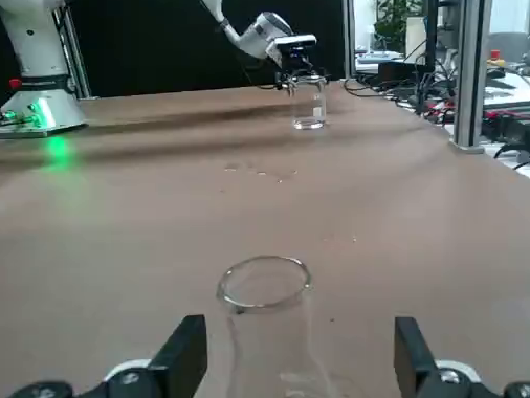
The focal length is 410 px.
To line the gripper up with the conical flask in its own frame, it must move 10.1 centimetres down.
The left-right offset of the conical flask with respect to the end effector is 2.0 centimetres to the left.
